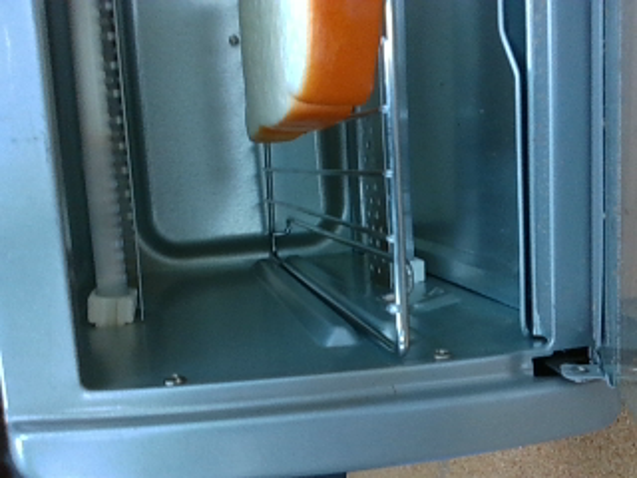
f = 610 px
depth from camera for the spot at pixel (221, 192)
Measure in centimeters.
around 38 centimeters

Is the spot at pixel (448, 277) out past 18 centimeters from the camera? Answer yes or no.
yes

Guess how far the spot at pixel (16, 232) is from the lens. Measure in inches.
around 7 inches

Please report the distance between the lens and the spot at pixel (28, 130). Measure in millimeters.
around 164 millimeters

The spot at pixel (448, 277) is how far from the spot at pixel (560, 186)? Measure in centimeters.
around 10 centimeters

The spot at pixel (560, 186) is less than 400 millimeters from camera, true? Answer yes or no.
yes

